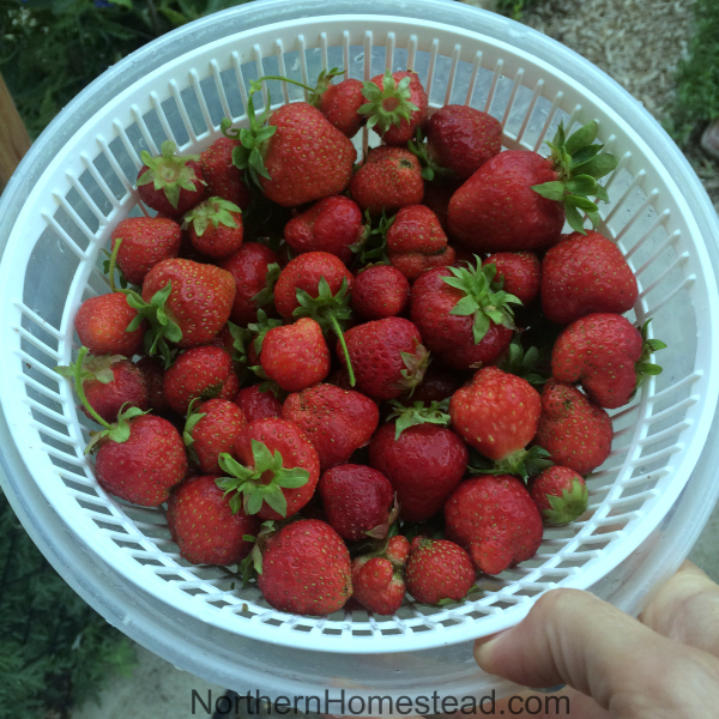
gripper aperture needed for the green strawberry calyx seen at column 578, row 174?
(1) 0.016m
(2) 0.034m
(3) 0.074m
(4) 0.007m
2
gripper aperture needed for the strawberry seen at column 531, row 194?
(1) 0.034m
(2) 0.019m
1
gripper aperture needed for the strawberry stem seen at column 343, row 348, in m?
0.002m.
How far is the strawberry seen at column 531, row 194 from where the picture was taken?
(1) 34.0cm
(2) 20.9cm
1
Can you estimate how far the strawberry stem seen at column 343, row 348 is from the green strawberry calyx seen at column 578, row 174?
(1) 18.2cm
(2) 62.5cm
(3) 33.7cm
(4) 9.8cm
4
